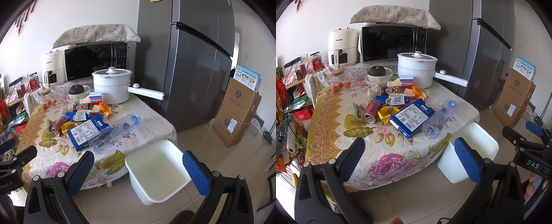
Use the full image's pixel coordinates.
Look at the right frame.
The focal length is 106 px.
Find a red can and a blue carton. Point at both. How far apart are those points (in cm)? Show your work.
Red can: at (371, 112), depth ~ 34.6 cm
Blue carton: at (412, 119), depth ~ 35.3 cm
Difference in the image plane ~ 14.0 cm
Depth difference = 35.3 - 34.6 = 0.7 cm
Straight-line distance = sqrt(difference in the image plane**2 + depth difference**2) = sqrt(14.0**2 + 0.7**2) = 14.0 cm
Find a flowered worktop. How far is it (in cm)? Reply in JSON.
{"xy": [333, 110], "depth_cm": 39.5}
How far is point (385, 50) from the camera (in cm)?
60.6
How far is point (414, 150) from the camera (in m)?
0.298
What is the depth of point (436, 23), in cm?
53.7
